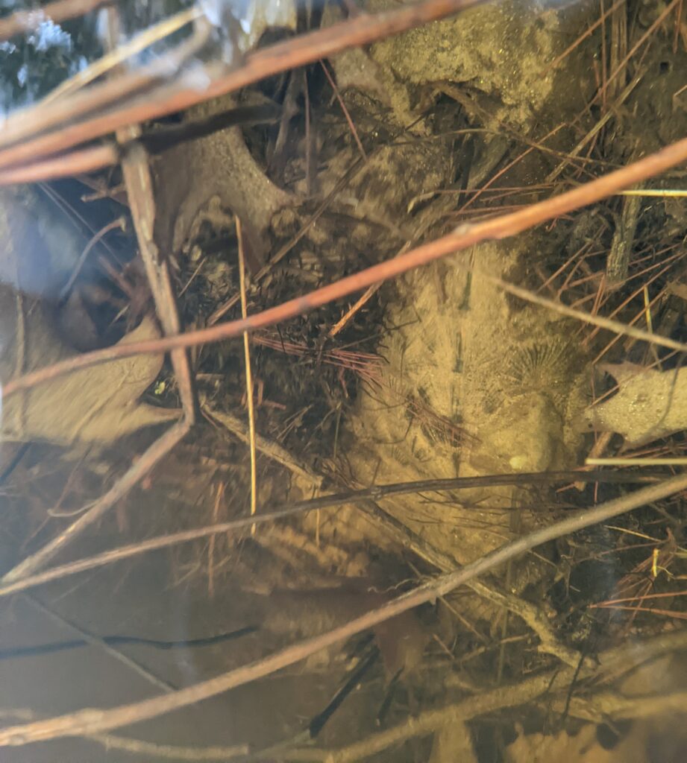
Prompt: please estimate depth for the brown pine needle near 248,368
Answer in inches. Leave out the unit.
Response: 7.5

Prompt: Longest visible extent of the brown pine needle near 248,368? Answer in inches. Leave out the unit.
Response: 3.6

